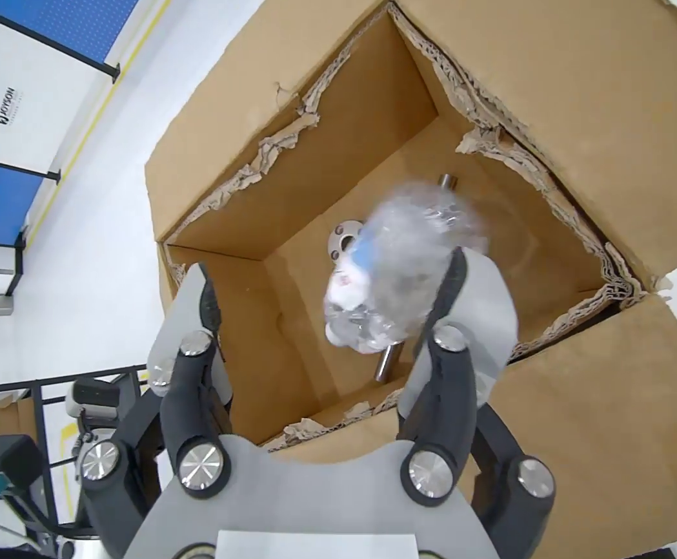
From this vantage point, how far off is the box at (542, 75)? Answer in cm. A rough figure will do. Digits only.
15
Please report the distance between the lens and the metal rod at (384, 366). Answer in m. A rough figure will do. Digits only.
0.34
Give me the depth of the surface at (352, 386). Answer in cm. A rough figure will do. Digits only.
37
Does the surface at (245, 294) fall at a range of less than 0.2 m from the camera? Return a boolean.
False
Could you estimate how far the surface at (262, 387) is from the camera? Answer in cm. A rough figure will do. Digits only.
33
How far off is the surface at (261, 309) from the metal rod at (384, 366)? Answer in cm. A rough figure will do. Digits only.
16
